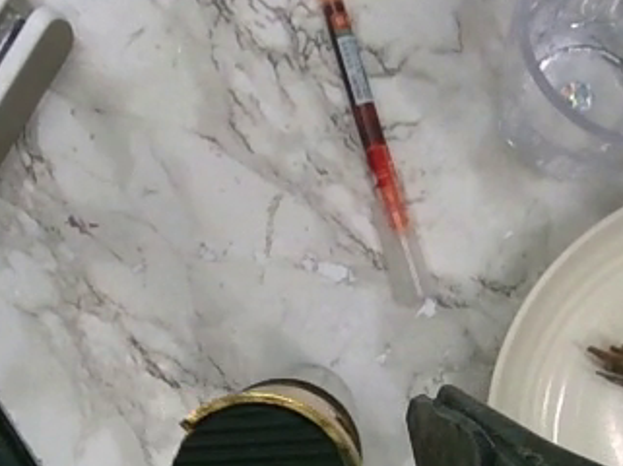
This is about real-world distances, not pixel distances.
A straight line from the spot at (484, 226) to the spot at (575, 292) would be 4 cm long.
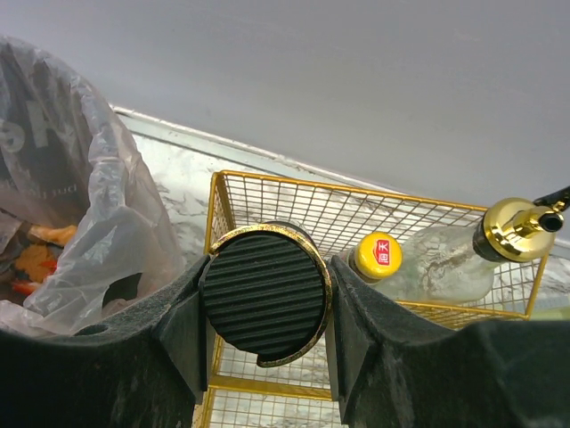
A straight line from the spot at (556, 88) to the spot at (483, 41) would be 8 cm long.
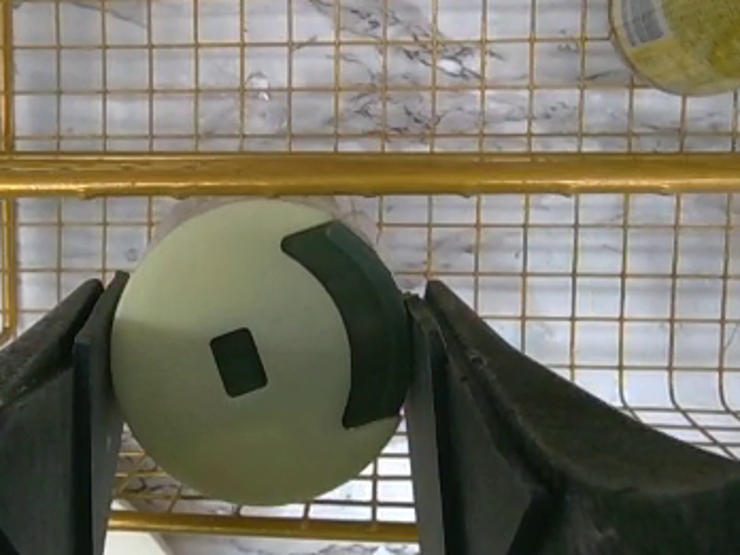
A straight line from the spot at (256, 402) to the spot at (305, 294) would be 2 cm long.
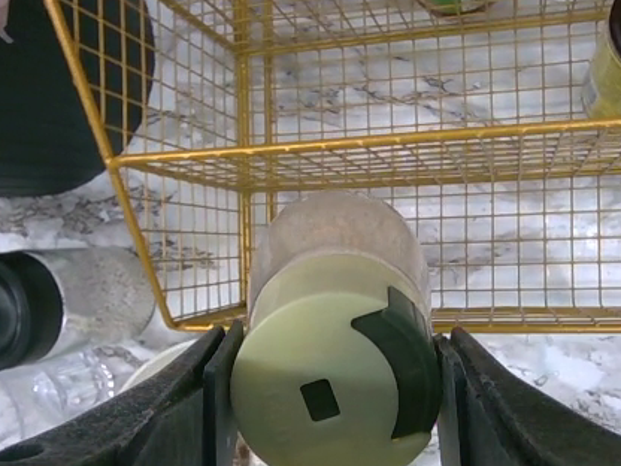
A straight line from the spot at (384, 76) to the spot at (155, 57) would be 16 cm long.
